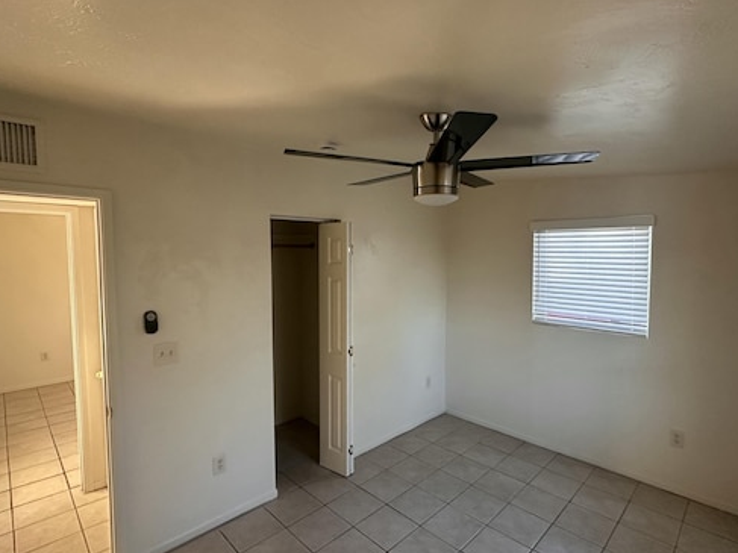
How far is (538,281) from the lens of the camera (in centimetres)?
366

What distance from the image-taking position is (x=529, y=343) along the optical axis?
148 inches

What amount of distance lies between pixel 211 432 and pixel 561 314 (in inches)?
119

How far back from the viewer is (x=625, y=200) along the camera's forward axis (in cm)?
309

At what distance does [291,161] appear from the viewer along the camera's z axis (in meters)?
2.95

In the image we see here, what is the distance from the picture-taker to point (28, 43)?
136cm

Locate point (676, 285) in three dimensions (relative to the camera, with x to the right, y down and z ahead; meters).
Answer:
(2.39, 0.07, 2.90)

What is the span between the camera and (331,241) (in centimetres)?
328

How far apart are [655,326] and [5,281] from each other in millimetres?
7512

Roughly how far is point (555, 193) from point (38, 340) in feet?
22.5

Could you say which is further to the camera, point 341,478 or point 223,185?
point 341,478

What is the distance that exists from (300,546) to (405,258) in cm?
248

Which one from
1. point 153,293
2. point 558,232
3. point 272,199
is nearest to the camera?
point 153,293

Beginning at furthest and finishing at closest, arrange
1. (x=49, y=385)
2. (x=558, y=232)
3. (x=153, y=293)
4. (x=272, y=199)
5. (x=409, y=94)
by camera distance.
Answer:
(x=49, y=385)
(x=558, y=232)
(x=272, y=199)
(x=153, y=293)
(x=409, y=94)

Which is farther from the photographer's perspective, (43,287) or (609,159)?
(43,287)

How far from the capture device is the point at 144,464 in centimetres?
245

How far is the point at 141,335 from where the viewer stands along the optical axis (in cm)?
239

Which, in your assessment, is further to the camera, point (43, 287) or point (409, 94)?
point (43, 287)

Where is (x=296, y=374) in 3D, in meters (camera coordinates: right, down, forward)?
(-0.82, 1.14, 4.64)

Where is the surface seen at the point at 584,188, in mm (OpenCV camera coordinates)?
(1882, -769, 3297)

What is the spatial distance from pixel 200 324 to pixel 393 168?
1879 mm

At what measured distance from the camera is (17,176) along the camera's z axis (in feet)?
6.47

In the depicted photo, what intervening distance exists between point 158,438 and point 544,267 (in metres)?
3.33
